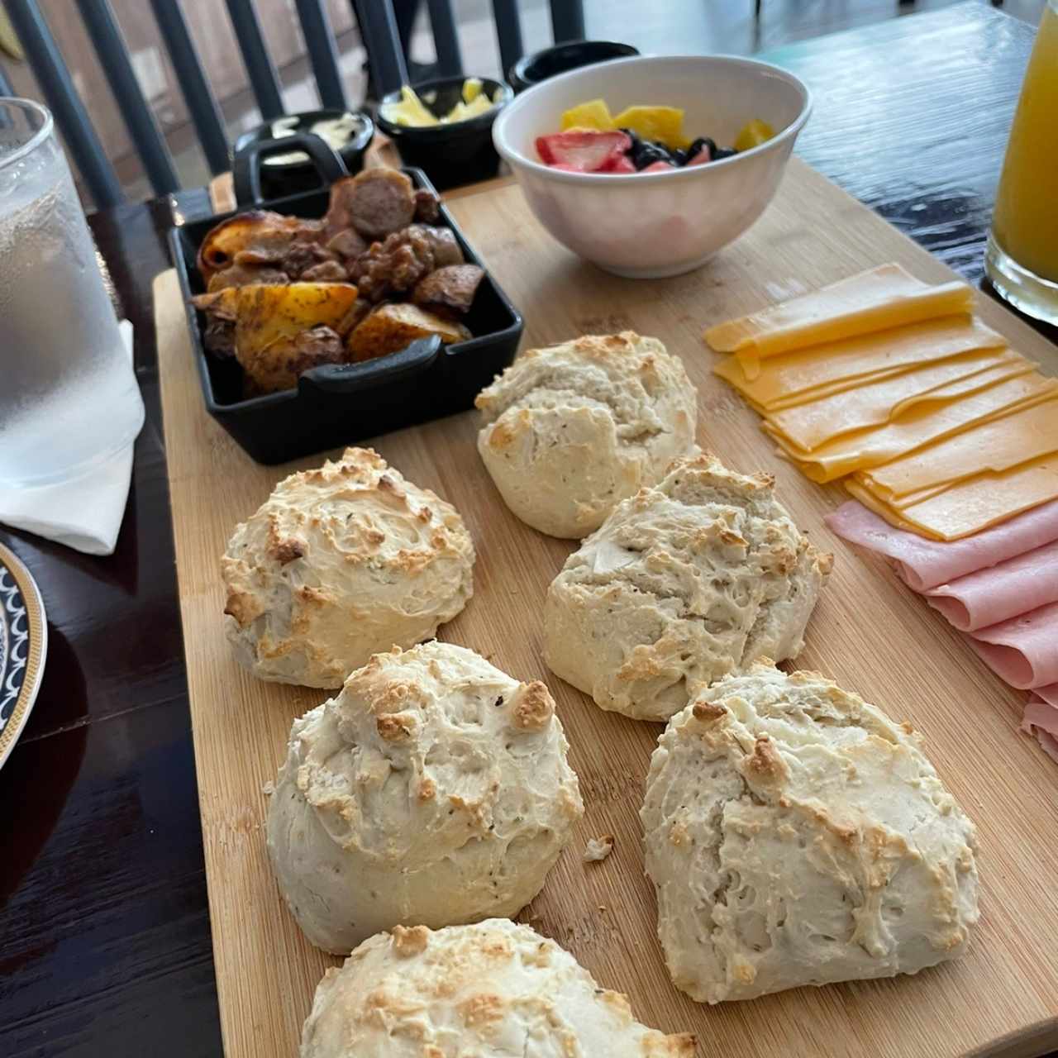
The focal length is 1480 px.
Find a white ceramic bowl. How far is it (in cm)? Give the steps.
Pixel: (657, 198)
Edges: (527, 195), (807, 119)
Size in the image = √((807 − 527)² + (195 − 119)²) = 290 px
Actual size ≈ 12.2 cm
Depth = focal length × actual size / size in the image = 1480 × 12.2 / 290 = 62.3 cm
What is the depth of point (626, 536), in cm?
49.5
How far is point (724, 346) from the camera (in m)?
0.596
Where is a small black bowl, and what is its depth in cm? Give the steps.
Pixel: (304, 165)
Edges: (236, 154), (374, 129)
Size in the image = √((374 − 236)² + (154 − 129)²) = 140 px
Actual size ≈ 6.6 cm
Depth = focal length × actual size / size in the image = 1480 × 6.6 / 140 = 69.8 cm
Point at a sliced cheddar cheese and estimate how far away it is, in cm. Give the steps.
Pixel: (857, 359)
Edges: (736, 388), (993, 331)
Size in the image = √((993 − 736)² + (388 − 331)²) = 263 px
Actual size ≈ 10.2 cm
Depth = focal length × actual size / size in the image = 1480 × 10.2 / 263 = 57.4 cm
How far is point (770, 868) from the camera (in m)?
0.415
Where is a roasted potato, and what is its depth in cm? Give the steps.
Pixel: (287, 328)
Edges: (235, 342), (352, 311)
Size in the image = √((352 − 235)² + (342 − 311)²) = 121 px
Actual size ≈ 4.7 cm
Depth = focal length × actual size / size in the image = 1480 × 4.7 / 121 = 57.5 cm
